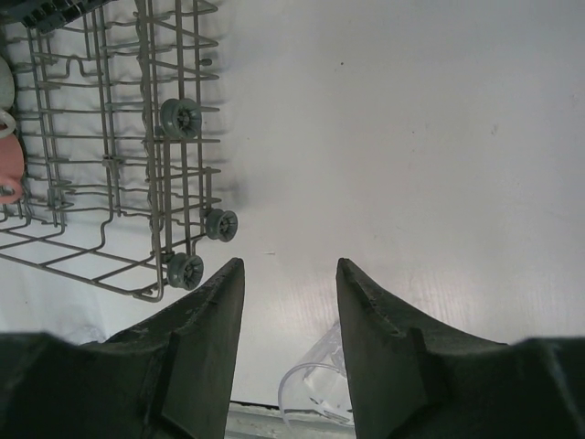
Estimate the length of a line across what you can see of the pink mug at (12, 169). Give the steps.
Actual span ≈ 9.1 cm
Edges: (12, 134), (12, 202)
Span in the image = 202 − 134 = 68 px
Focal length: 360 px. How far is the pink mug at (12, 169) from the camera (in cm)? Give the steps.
Distance from the camera = focal length × actual span / span in the image = 360 × 9.1 / 68 = 48.2 cm
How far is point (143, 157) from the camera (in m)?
0.395
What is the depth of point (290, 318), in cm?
36.6
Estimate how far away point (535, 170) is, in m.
0.251
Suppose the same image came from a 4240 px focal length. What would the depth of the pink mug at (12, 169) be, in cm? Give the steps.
Distance from the camera = focal length × actual span / span in the image = 4240 × 9.1 / 68 = 567.4 cm
